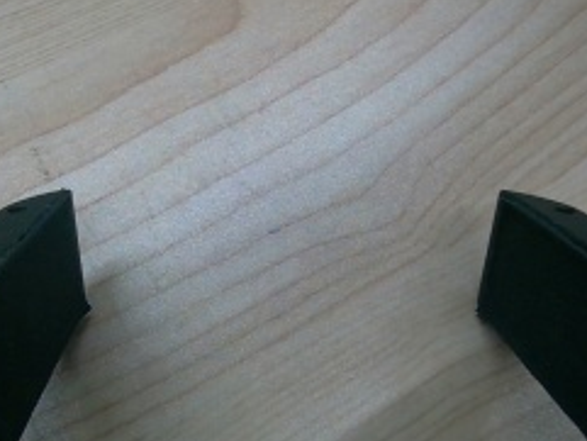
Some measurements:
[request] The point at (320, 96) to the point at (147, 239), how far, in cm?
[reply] 5.3
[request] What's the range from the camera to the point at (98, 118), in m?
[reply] 0.120
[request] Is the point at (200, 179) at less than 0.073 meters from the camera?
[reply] no
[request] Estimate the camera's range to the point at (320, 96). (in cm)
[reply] 12.8
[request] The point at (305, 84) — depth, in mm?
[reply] 129
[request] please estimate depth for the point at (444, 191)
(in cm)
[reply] 12.0
